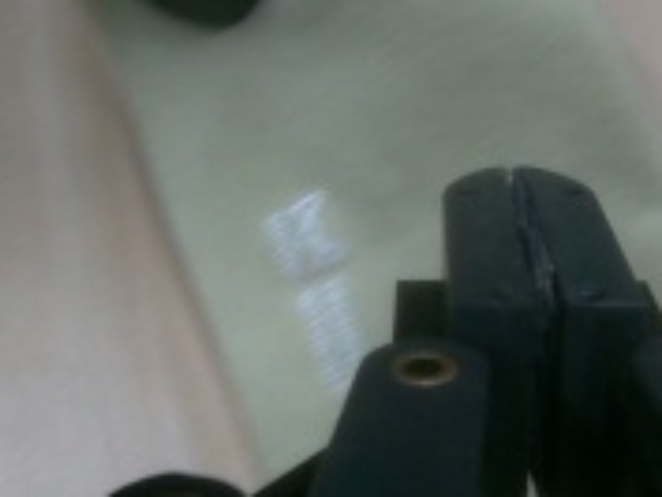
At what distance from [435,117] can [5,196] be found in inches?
3.66

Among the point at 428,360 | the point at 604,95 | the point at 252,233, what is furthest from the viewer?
the point at 252,233

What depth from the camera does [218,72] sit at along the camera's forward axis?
13.6 centimetres

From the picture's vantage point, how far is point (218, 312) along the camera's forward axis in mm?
144

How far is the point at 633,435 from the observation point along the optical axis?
0.210ft

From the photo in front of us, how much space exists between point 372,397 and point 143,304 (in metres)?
0.096

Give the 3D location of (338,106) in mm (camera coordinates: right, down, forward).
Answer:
(1, -22, 123)

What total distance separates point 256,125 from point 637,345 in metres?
0.083

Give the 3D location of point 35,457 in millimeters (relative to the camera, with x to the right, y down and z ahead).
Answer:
(-47, 34, 142)

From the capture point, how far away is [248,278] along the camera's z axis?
0.141 meters

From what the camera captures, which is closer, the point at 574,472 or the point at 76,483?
the point at 574,472

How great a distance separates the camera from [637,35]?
0.155m

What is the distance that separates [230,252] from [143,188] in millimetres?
28

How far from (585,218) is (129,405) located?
9.1 centimetres

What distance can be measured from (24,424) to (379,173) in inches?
2.91

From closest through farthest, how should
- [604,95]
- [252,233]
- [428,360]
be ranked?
[428,360], [604,95], [252,233]

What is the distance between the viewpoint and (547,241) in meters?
0.076

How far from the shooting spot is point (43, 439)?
14.3cm

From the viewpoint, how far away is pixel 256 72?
0.439ft

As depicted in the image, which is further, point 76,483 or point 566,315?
point 76,483

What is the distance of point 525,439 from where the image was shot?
7.2cm

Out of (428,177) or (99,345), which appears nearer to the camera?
(428,177)

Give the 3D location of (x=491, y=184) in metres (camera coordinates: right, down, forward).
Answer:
(0.018, -0.007, 0.087)
